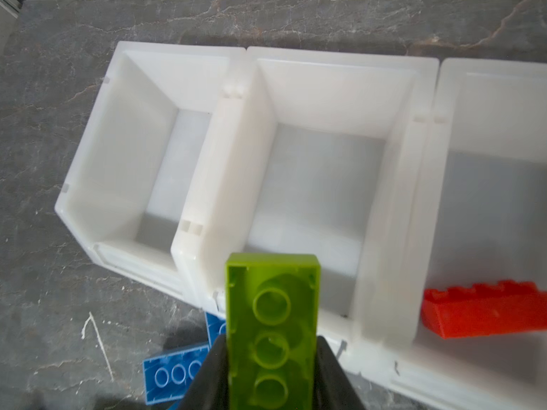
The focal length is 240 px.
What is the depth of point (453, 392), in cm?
13.1
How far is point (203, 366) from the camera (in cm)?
6.9
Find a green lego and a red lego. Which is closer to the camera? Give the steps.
Green lego: pixel (272, 283), depth ≈ 7.9 cm
Red lego: pixel (487, 309), depth ≈ 14.0 cm
Depths: 7.9 < 14.0
Closer to the camera: green lego
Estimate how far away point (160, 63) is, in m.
0.197
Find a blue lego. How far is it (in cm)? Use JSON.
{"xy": [216, 324], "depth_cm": 19.6}
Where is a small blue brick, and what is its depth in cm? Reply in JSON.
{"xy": [171, 370], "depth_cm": 20.0}
